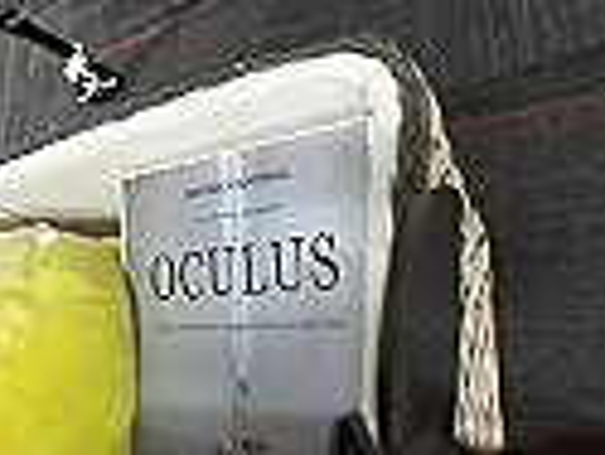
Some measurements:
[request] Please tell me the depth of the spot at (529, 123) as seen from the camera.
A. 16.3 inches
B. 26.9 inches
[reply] A.
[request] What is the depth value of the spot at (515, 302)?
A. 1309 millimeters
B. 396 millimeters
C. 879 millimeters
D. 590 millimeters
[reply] B.
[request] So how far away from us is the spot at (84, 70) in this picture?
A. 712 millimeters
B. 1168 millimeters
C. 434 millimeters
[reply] A.
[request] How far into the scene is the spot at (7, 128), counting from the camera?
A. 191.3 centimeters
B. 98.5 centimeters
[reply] B.
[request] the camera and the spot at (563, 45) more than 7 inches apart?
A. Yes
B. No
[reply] A.
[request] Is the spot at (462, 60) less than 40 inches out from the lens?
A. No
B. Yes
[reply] B.
